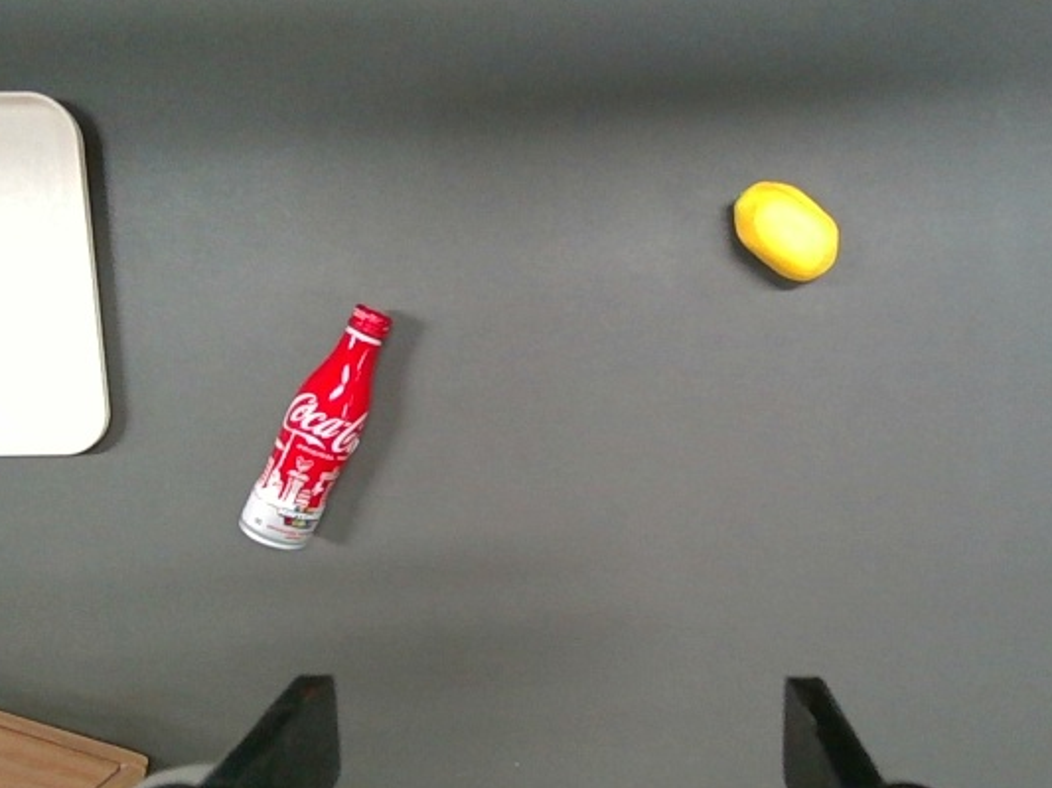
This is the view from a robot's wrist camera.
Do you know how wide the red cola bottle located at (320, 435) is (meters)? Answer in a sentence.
The red cola bottle located at (320, 435) is roughly 0.055 m across.
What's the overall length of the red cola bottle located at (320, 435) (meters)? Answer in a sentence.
The estimated length of the red cola bottle located at (320, 435) is 0.190 m.
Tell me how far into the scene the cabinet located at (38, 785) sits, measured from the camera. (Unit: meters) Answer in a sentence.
The camera sees the cabinet located at (38, 785) at a depth of 0.572 m.
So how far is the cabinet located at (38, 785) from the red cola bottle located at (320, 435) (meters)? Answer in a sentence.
Taking depth into account, the cabinet located at (38, 785) and the red cola bottle located at (320, 435) are 0.352 m apart.
